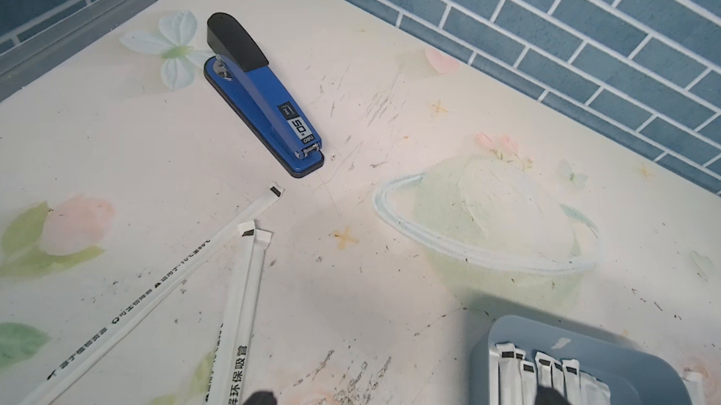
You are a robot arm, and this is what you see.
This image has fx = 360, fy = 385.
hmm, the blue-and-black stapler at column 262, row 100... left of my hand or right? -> Left
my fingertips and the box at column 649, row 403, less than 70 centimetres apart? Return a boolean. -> True
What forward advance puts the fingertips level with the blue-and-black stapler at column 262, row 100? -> 25.2 centimetres
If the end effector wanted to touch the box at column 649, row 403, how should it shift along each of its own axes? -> Right: 21.7 centimetres, down: 20.9 centimetres, forward: 13.9 centimetres
